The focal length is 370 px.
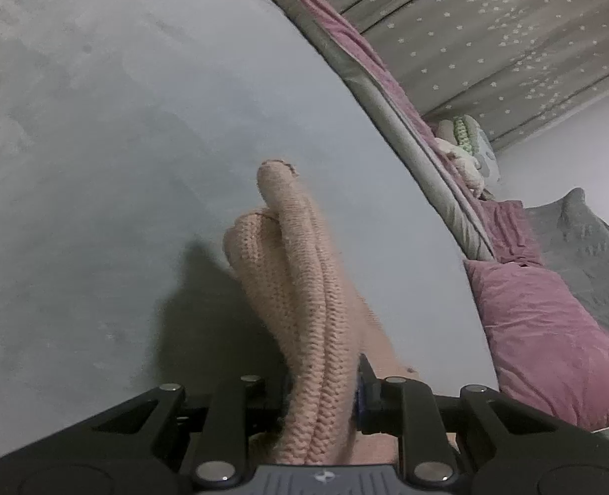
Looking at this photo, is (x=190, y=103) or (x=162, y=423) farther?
(x=190, y=103)

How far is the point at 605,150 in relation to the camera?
1655mm

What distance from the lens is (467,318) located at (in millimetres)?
776

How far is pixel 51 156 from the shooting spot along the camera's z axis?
0.18 m

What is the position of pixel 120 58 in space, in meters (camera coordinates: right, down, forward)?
(-0.165, -0.170, 0.269)

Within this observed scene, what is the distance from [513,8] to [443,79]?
761 millimetres

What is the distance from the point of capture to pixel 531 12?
5.738 ft

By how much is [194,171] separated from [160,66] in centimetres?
13.2

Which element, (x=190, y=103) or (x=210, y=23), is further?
(x=210, y=23)

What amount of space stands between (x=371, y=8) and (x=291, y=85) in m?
1.90

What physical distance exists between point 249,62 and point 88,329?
0.47 m

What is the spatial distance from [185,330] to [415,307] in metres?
0.41

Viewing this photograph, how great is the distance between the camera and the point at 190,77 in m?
0.35

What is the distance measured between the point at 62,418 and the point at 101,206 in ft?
0.40

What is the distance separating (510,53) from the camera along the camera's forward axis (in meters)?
1.96

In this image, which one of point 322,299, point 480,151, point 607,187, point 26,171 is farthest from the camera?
point 480,151

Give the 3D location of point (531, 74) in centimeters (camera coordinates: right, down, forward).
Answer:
(156.2, -125.5, 202.7)

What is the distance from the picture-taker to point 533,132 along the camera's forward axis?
2.28 meters

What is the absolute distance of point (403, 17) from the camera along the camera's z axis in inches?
77.39

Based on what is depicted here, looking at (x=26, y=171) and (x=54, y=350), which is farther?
(x=26, y=171)

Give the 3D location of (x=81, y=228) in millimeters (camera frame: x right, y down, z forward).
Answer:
(-124, -12, 178)

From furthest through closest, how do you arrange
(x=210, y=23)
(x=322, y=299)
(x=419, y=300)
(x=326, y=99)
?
(x=326, y=99)
(x=419, y=300)
(x=210, y=23)
(x=322, y=299)

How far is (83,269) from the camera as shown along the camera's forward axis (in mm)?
169
